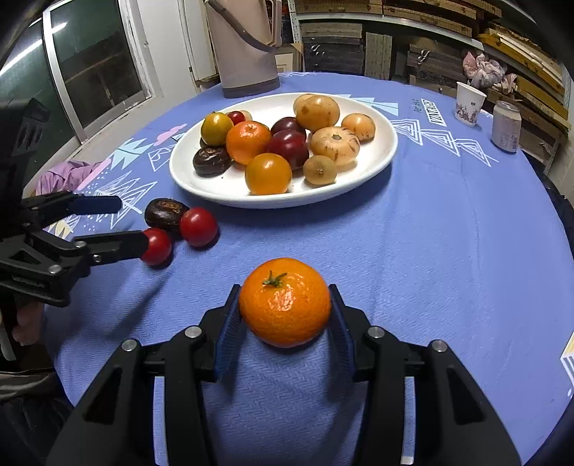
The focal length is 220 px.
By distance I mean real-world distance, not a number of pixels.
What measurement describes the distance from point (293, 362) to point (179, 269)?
0.11 m

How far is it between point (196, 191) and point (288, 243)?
0.08 m

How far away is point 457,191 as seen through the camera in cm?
17.8

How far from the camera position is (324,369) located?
0.11 metres

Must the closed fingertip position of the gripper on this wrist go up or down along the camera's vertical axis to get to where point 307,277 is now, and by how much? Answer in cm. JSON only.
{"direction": "up", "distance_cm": 1.7}

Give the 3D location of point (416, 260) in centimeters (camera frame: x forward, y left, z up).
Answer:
(14.0, -9.7, -1.8)

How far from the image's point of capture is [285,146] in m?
0.18

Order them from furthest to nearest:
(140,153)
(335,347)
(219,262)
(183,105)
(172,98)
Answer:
1. (172,98)
2. (183,105)
3. (140,153)
4. (219,262)
5. (335,347)

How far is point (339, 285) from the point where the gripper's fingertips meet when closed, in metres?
0.04

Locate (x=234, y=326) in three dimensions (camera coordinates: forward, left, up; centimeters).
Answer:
(9.4, 2.3, -4.2)

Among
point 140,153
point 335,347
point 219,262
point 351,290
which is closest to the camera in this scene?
point 335,347

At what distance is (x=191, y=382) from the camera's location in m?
0.05

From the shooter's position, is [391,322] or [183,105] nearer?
[391,322]

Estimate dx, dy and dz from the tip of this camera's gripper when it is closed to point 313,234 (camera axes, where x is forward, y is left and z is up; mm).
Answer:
(38, -22, 38)

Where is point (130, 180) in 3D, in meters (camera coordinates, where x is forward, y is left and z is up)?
(0.275, 0.240, 0.087)

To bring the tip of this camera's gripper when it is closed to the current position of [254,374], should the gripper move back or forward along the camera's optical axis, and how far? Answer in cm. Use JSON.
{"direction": "back", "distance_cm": 2.2}

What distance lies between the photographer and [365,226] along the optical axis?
0.545ft

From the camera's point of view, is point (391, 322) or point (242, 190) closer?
point (391, 322)

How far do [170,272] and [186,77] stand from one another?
1.62 m

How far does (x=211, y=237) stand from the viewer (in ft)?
0.54

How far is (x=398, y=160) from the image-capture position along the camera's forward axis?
0.717 feet

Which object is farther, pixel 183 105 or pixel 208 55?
pixel 208 55

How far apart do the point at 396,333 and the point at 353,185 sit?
0.348 ft

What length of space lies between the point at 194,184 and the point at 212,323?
16.1 centimetres

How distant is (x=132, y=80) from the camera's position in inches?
35.44

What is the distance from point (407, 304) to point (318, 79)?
0.59 m

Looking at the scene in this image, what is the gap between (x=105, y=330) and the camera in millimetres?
126
